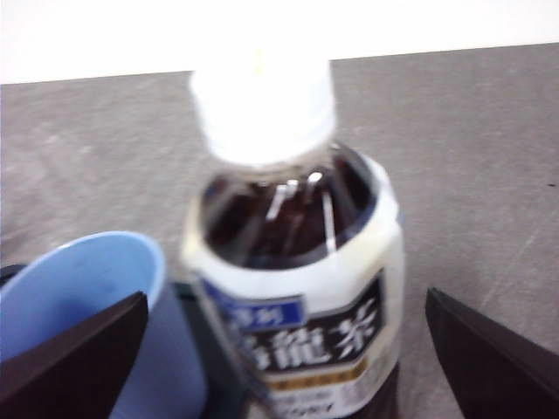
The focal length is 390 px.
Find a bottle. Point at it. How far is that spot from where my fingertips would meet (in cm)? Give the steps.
Where the fingertips would meet: at (289, 302), depth: about 12.3 cm
Bottle: at (293, 244), depth: about 9.1 cm
Ahead = object depth - fingertip depth = 9.1 - 12.3 = -3.2 cm
Right of the fingertips: about 0.1 cm
Down from the fingertips: about -2.1 cm
Total distance = sqrt(ahead^2 + right^2 + down^2) = sqrt((-3.2)^2 + 0.1^2 + (-2.1)^2) = 3.8 cm
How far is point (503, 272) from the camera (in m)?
0.27
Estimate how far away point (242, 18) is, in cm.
56.4
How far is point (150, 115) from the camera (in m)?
0.54
